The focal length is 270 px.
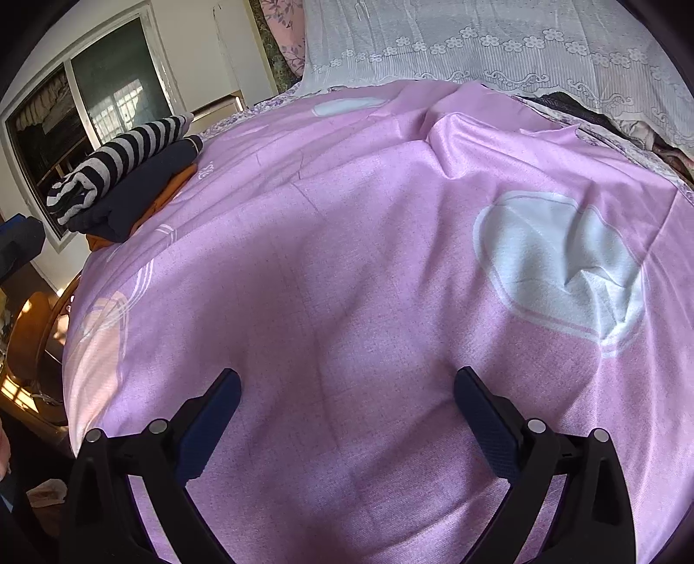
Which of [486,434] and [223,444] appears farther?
[223,444]

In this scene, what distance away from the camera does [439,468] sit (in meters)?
0.085

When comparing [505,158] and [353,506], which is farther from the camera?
[505,158]

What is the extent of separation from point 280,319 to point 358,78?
0.901 meters

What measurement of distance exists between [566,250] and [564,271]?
0.089 ft

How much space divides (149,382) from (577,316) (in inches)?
10.20

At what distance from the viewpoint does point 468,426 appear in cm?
9.4

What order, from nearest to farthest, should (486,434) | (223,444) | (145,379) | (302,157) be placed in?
1. (486,434)
2. (223,444)
3. (145,379)
4. (302,157)

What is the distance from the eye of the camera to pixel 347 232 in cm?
18.2

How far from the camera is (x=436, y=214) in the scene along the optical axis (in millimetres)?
183

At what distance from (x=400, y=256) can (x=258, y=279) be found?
0.298 feet

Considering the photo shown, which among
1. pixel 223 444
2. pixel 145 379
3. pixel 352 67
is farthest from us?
pixel 352 67

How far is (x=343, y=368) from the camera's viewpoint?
12.2cm

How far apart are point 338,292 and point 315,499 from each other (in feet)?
0.352

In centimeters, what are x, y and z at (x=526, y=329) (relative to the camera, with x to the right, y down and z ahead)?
(8.9, 1.7, 11.3)

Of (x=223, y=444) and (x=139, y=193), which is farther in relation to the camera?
(x=139, y=193)

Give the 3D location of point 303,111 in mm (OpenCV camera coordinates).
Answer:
(-94, -382, 454)

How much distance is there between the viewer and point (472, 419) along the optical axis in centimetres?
8.7

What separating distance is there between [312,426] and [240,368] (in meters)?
0.051

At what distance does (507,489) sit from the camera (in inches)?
2.80

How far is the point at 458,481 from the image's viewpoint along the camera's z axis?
8.0 centimetres

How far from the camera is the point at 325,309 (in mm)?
145

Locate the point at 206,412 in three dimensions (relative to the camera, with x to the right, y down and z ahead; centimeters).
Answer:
(-4.9, 4.0, 7.7)
